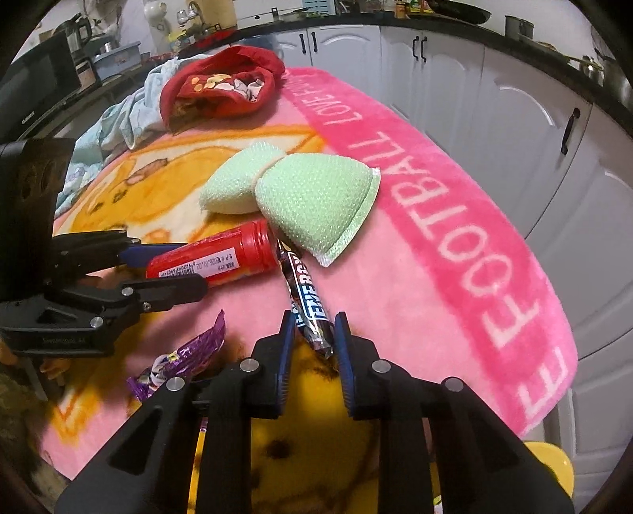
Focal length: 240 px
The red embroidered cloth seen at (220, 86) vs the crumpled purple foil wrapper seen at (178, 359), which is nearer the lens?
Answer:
The crumpled purple foil wrapper.
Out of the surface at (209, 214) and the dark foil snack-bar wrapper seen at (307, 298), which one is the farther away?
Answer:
The surface at (209, 214).
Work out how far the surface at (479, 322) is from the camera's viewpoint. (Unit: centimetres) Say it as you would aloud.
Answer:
Twelve centimetres.
